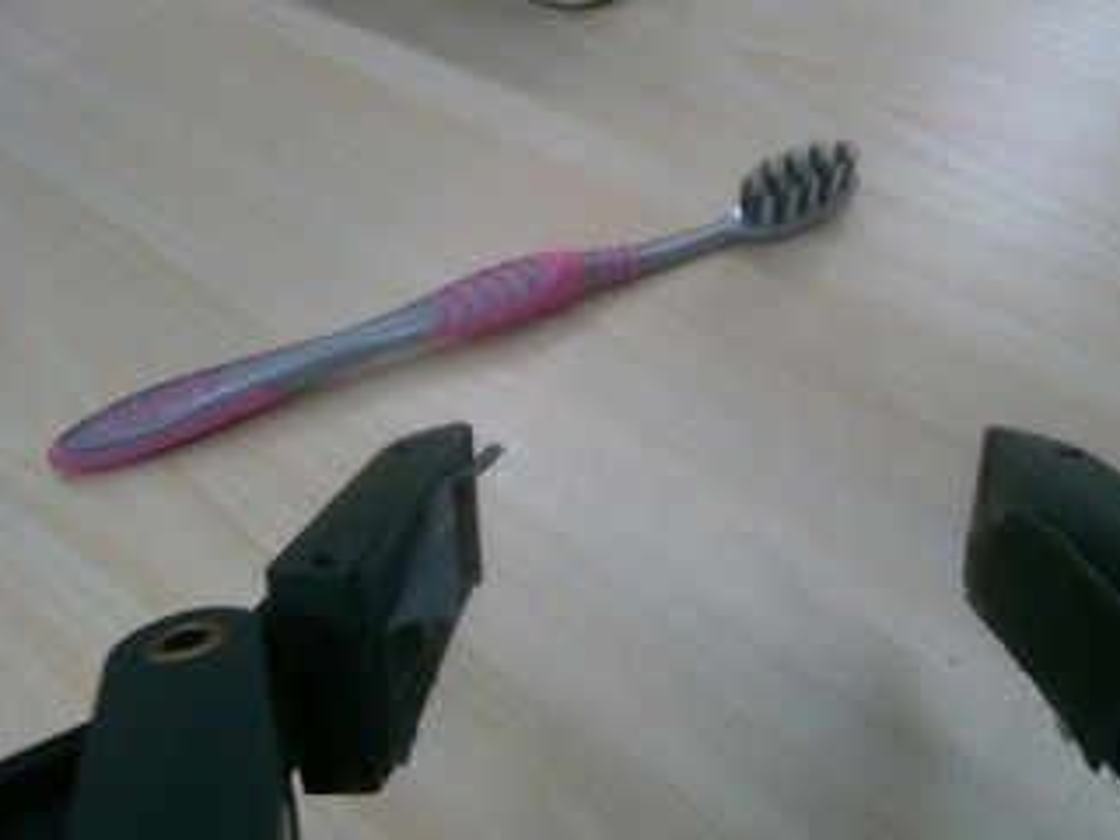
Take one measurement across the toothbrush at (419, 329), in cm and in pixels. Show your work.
True size ≈ 18.8 cm
Edge pixels: (55, 463), (854, 171)
Size in the image = √((854 − 55)² + (463 − 171)²) = 851 px
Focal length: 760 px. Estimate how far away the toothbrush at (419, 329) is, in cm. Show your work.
Depth = focal length × true size ÷ size in the image = 760 × 18.8 ÷ 851 = 16.8 cm
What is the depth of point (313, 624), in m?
0.07
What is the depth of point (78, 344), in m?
0.18
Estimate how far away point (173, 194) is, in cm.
20.6
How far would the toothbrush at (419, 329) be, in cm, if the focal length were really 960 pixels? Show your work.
Depth = focal length × true size ÷ size in the image = 960 × 18.8 ÷ 851 = 21.2 cm
